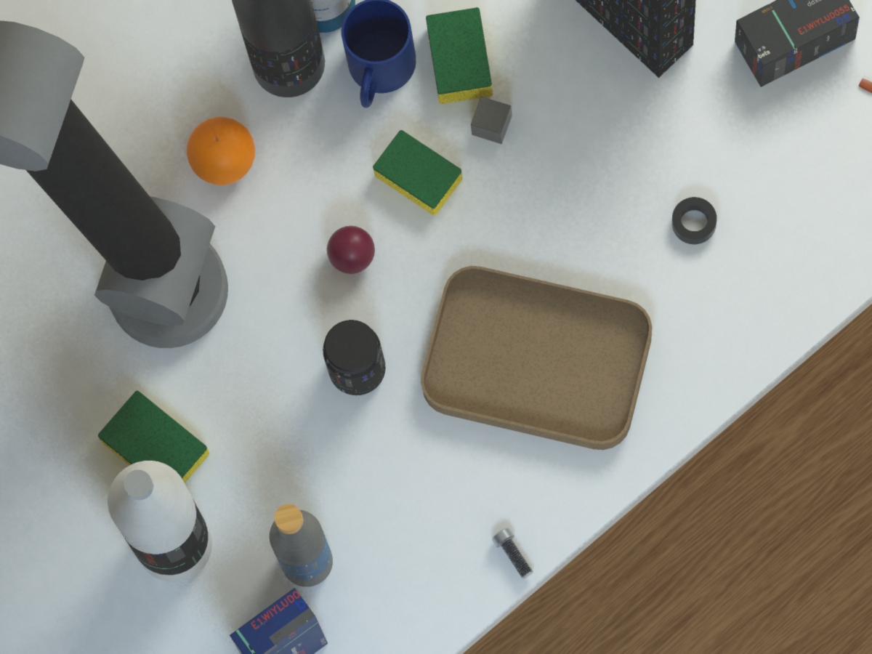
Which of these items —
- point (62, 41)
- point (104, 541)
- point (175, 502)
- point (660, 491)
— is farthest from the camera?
point (660, 491)

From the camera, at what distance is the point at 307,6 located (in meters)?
3.88

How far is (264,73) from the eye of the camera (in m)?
4.01

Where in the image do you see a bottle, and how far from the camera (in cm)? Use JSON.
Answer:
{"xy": [300, 546], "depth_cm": 375.8}

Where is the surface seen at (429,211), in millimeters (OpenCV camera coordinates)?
(-7, -136, 4023)

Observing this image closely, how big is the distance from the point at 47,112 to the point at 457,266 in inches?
29.67

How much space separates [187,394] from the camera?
3.98m

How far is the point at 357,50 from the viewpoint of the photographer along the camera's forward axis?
408.8 cm

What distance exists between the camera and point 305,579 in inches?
152.51

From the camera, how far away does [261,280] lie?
4.02 meters

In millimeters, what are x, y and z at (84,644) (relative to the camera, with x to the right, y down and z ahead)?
(-404, 365, 3910)

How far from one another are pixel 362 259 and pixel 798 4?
0.59 metres

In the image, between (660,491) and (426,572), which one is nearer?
(426,572)

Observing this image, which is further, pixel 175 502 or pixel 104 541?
pixel 104 541

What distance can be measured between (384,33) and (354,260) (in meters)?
0.30

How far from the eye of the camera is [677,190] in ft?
13.20

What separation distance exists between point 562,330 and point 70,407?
58.3cm

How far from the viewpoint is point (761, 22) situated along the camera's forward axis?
399.6 centimetres

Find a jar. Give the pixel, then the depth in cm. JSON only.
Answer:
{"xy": [354, 357], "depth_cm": 387.9}
